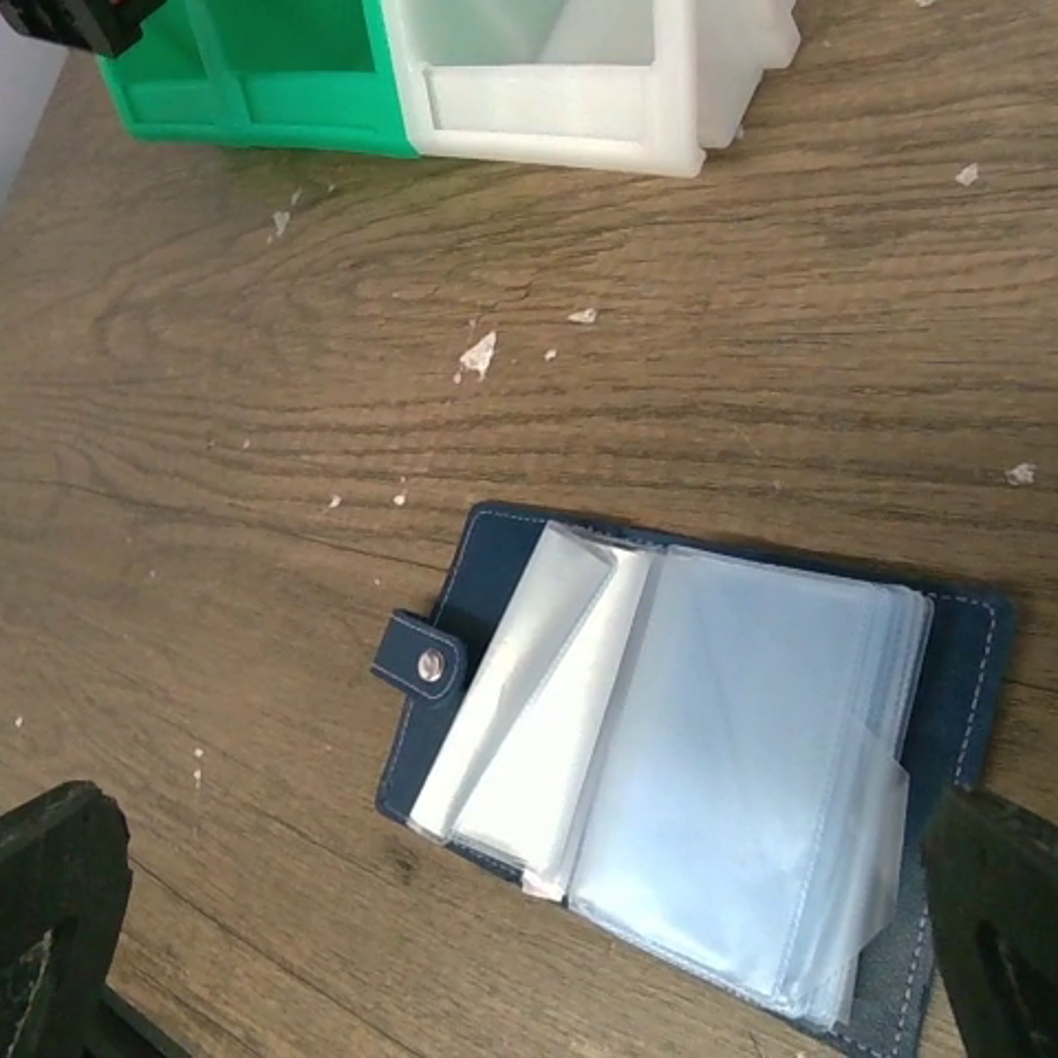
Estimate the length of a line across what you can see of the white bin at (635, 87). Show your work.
Actual size ≈ 12.0 cm
Edges: (400, 88), (754, 88)
Size in the image = 754 - 400 = 354 px
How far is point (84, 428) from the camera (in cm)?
45.5
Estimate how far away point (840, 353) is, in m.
0.231
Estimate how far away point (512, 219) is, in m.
0.319
